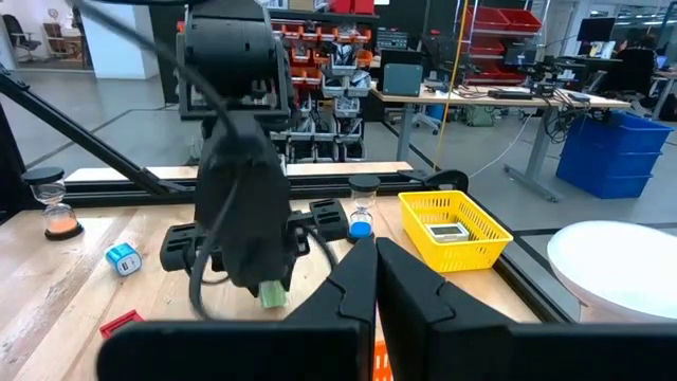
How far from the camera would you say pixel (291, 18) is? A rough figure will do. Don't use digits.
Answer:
two hundred two centimetres
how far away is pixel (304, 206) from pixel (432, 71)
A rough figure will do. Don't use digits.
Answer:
two hundred sixty-six centimetres
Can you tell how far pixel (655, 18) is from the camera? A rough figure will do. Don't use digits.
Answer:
four hundred seven centimetres
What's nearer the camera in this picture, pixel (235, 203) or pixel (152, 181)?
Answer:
pixel (235, 203)
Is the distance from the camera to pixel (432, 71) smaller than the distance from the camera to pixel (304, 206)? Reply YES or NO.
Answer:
NO
